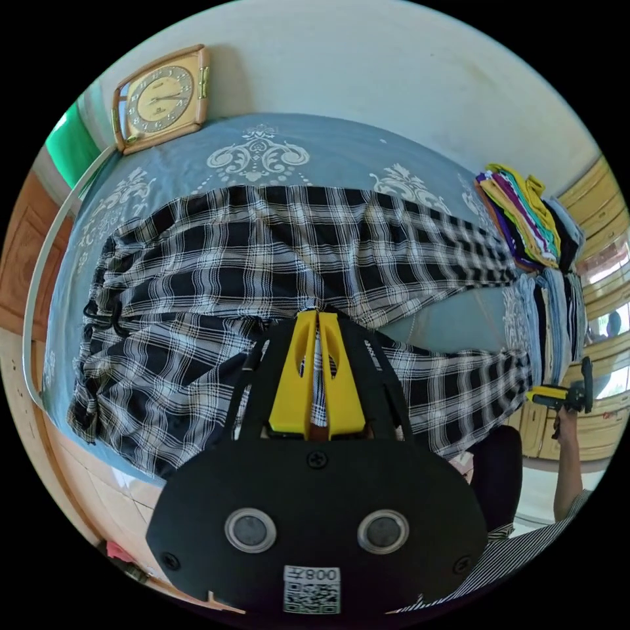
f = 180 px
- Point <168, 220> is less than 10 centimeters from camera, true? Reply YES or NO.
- NO
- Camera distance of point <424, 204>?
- 34.2 centimeters
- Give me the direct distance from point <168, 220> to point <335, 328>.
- 32.1 centimeters
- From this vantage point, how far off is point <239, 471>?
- 4.2 centimeters
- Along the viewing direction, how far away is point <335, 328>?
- 10.7 centimeters
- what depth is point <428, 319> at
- 27.3 centimeters
